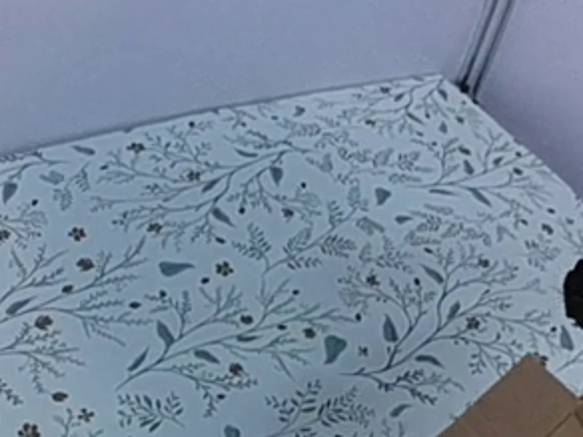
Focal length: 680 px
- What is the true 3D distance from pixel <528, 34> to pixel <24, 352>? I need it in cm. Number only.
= 79.3
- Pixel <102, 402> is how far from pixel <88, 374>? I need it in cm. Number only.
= 2.8
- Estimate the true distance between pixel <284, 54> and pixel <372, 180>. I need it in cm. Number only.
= 19.2
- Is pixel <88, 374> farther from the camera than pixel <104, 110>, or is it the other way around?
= pixel <104, 110>
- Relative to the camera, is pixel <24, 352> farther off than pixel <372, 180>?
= no
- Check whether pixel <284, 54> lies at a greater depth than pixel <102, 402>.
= yes
